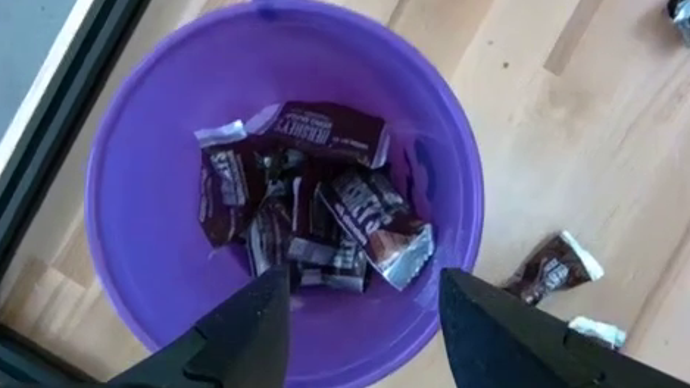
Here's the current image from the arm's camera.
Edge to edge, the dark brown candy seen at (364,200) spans 28 millimetres.
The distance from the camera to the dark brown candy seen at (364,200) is 227 millimetres.
